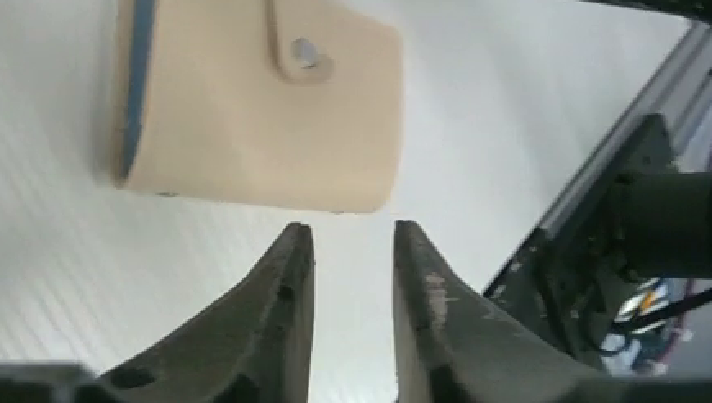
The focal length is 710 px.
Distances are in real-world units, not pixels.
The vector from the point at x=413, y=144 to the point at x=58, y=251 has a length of 161 mm.
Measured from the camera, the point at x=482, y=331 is 84 mm away.
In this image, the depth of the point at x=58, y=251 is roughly 199 mm.
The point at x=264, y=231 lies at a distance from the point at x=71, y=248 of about 69 mm.
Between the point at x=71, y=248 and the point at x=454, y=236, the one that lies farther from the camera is the point at x=454, y=236.
